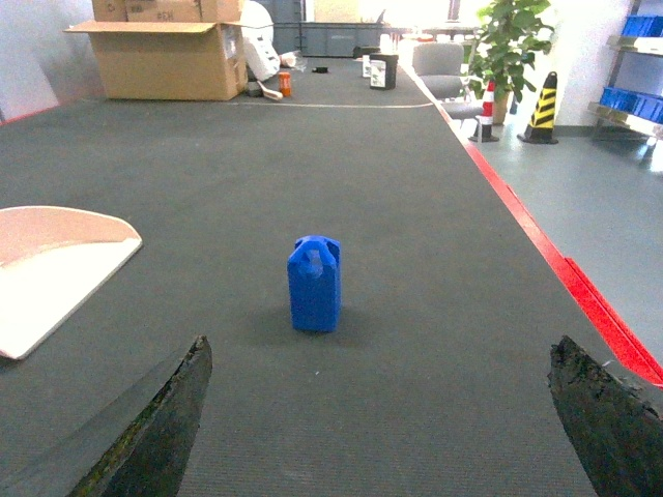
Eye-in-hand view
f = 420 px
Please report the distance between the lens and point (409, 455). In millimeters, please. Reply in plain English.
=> The camera is separated from point (409, 455) by 306 millimeters.
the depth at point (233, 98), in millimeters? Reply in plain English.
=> Point (233, 98) is at a depth of 1503 millimeters.
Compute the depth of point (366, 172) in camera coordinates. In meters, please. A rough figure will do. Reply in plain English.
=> The camera is separated from point (366, 172) by 0.86 meters.
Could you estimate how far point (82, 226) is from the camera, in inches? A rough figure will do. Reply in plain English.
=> Seen from the camera, point (82, 226) lies at a depth of 22 inches.
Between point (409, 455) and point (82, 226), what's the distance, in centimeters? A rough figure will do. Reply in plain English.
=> Point (82, 226) lies at a distance from point (409, 455) of about 51 centimeters.
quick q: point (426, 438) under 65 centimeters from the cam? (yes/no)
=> Yes.
